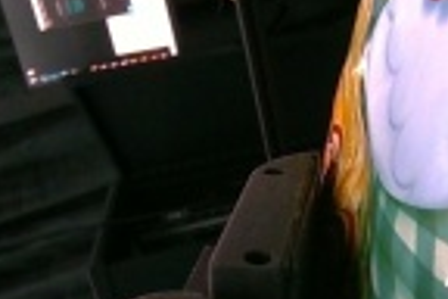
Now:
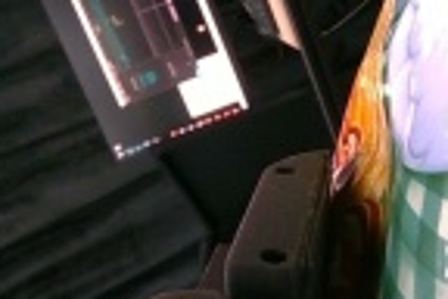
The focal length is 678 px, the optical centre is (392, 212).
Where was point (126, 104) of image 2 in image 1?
[46, 28]
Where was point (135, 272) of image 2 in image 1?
[34, 207]
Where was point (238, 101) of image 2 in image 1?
[167, 46]
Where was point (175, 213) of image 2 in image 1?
[86, 152]
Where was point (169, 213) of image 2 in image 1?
[80, 151]
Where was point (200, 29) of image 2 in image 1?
out of view
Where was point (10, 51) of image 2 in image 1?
out of view
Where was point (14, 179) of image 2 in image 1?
out of view
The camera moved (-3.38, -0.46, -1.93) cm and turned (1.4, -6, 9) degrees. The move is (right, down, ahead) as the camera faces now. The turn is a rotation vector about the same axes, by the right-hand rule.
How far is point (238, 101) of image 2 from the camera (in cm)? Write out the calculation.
Same point in image 1: (167, 46)
Lens distortion: small
With the camera's turn undone = (167, 46) rotated by (-1.4, 6, -9) degrees = (223, 99)
Shift in x = 223 - 238 = -15 px
Pixels from centre = 223 - 392 = -169 px
Depth = (focal length · move right - pixels from centre · move ahead) / shift = (678 · (-3.38) - (-169) · (-1.93)) / (-15) = (-2291.64 - 326.17) / (-15) = -2617.81 / (-15) = 174.5 cm
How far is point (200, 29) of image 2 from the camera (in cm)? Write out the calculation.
Same point in image 1: out of view, so can't triangulate
Depth by eye ≈ 169.3 cm
